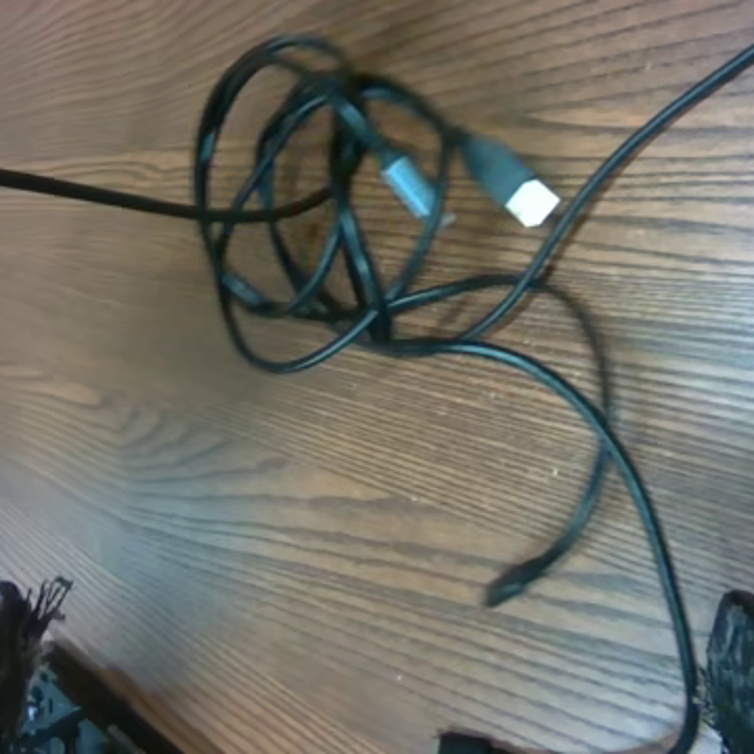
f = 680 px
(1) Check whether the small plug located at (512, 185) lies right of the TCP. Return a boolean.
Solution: True
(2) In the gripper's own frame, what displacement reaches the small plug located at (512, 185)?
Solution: Right by 4.8 cm, then up by 2.8 cm, then forward by 19.7 cm
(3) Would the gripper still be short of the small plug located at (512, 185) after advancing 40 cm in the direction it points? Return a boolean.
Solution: False
